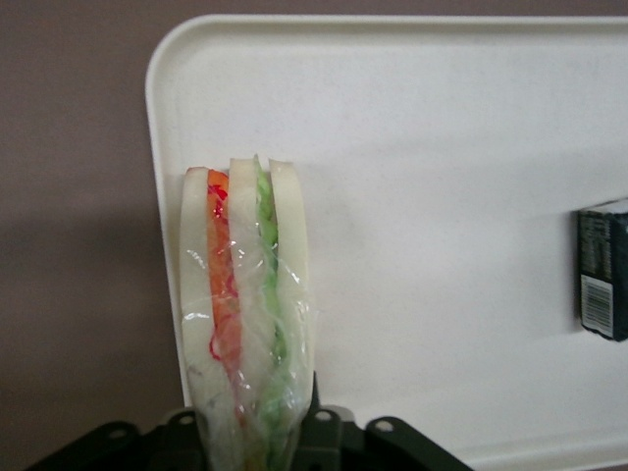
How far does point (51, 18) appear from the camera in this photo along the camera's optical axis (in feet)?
0.558

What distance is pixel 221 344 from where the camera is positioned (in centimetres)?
12.5

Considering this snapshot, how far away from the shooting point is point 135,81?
0.179 meters

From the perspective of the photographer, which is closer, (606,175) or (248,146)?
(248,146)

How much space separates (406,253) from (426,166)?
0.048m

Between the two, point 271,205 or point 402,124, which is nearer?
point 271,205

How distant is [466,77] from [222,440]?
198 mm

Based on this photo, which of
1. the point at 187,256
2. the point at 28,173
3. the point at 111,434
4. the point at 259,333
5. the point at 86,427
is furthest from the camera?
the point at 86,427

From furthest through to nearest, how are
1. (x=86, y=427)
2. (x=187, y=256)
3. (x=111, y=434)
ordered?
(x=86, y=427)
(x=187, y=256)
(x=111, y=434)

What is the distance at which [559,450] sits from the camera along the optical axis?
0.250 metres

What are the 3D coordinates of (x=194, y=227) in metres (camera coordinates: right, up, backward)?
(-0.051, 0.005, -0.158)

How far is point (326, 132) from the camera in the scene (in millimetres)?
193

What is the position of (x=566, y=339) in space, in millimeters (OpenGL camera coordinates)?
(156, -61, -235)

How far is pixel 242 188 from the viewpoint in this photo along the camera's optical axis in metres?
0.163

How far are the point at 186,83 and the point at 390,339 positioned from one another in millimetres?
171

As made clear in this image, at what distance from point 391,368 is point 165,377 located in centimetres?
12.7

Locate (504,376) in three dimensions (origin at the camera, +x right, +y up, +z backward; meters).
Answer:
(0.116, -0.084, -0.234)

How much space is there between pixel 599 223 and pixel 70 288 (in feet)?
0.915

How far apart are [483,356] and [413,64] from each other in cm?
17.2

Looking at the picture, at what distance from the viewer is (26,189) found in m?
0.181

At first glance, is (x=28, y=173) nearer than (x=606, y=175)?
Yes

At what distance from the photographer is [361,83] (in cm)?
19.1

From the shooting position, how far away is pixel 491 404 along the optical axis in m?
0.236
